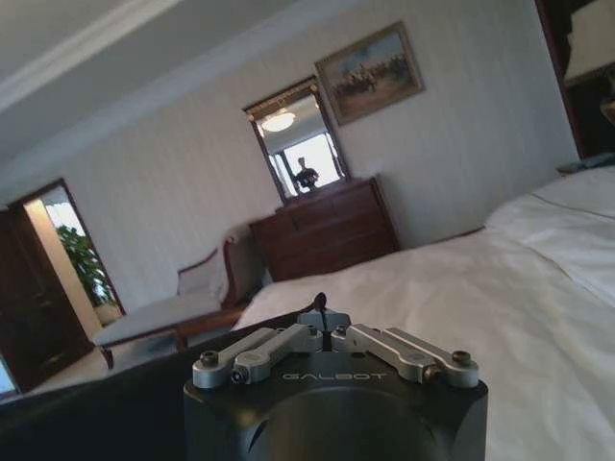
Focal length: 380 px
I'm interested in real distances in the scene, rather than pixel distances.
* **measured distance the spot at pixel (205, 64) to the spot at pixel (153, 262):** 2.17 metres.
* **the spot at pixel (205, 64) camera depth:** 3.59 metres.
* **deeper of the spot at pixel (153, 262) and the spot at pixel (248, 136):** The spot at pixel (153, 262).
